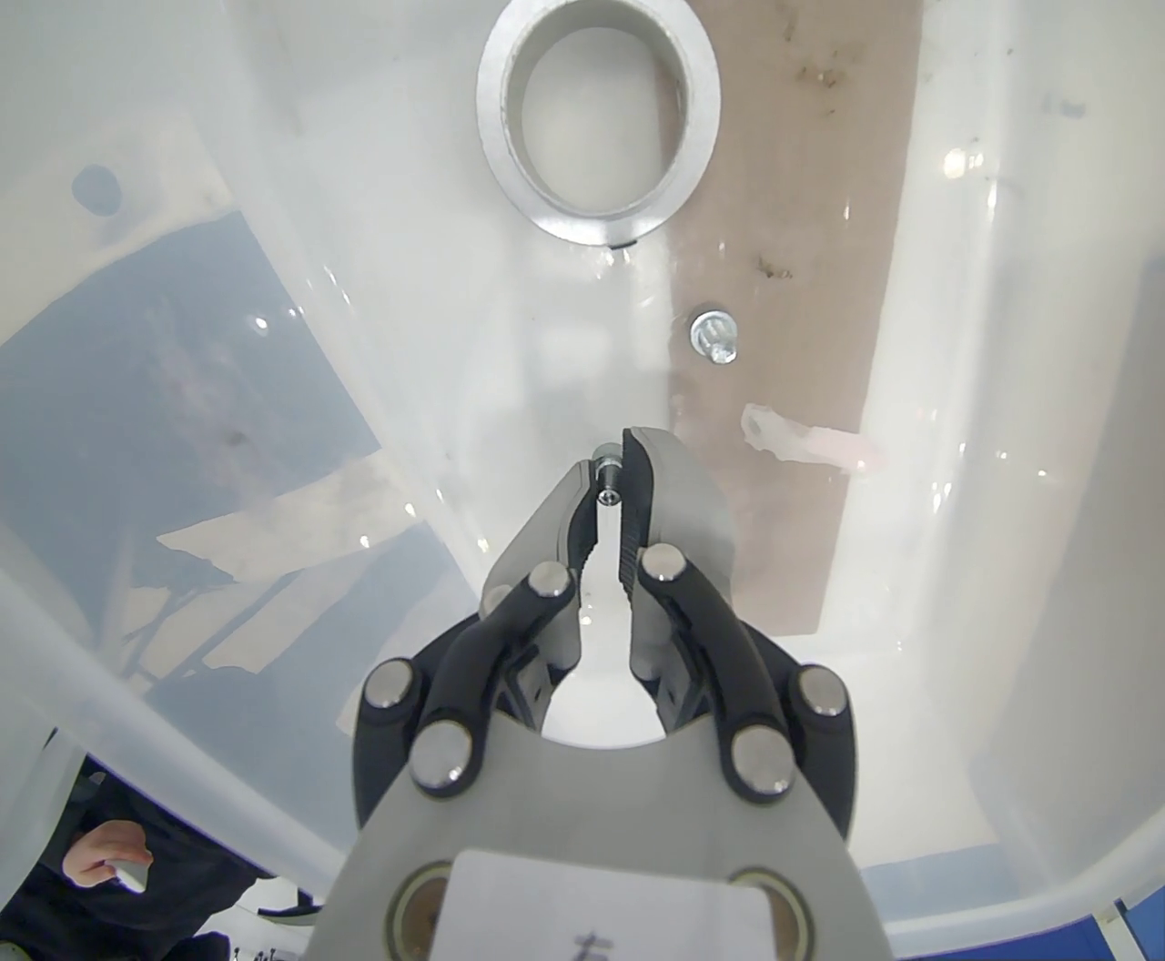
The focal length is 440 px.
gripper opening for the flanged silver bolt:
1.3 centimeters
closest between the pale crumpled scrap and the flanged silver bolt:
The flanged silver bolt
Distance (the brown cardboard strip located at (799,272), the translucent plastic bin located at (1002,453)):
10.0 centimeters
more remote of the translucent plastic bin and the brown cardboard strip:
The translucent plastic bin
